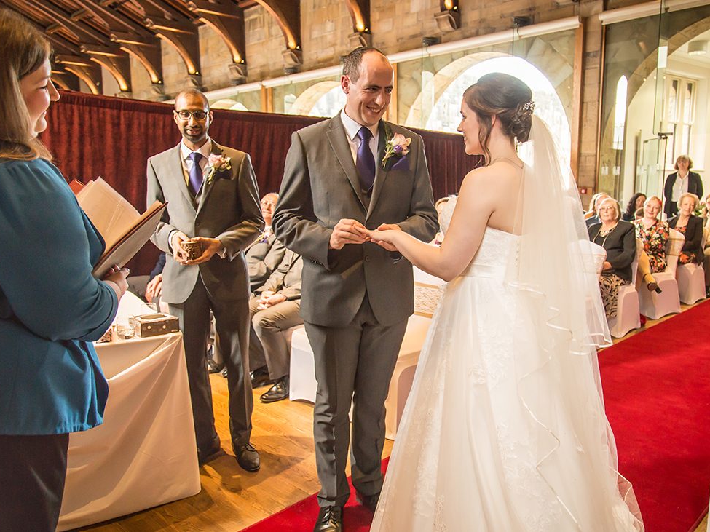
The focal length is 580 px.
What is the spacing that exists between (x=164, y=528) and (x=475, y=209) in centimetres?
179

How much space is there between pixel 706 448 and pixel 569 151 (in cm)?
650

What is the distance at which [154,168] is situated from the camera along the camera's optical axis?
2.80m

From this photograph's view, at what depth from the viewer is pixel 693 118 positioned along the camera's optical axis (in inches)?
526

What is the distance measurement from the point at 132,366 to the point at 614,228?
5.12 m

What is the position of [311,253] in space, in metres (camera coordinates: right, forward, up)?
(-0.16, 2.17, 0.05)

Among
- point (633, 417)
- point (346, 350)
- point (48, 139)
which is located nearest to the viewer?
point (346, 350)

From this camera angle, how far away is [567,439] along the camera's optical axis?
1.87 meters

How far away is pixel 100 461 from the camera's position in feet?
7.76

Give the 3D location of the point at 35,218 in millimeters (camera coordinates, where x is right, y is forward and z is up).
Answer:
(-622, 1132, 92)

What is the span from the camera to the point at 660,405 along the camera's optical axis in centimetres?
391

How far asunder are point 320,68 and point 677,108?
7913mm

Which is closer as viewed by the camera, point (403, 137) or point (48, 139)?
point (403, 137)

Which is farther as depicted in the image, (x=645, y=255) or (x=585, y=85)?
(x=585, y=85)

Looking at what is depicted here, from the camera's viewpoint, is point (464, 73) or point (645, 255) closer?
point (645, 255)

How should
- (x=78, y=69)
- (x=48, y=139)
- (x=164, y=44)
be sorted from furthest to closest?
(x=78, y=69), (x=164, y=44), (x=48, y=139)

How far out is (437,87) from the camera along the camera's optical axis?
10.5 meters

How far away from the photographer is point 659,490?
2785 millimetres

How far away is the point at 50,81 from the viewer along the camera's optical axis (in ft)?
4.39

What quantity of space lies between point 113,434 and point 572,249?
6.32 feet

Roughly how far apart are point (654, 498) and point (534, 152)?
181 cm

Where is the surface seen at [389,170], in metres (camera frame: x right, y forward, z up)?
(0.13, 2.28, 0.37)

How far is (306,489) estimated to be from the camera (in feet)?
8.96
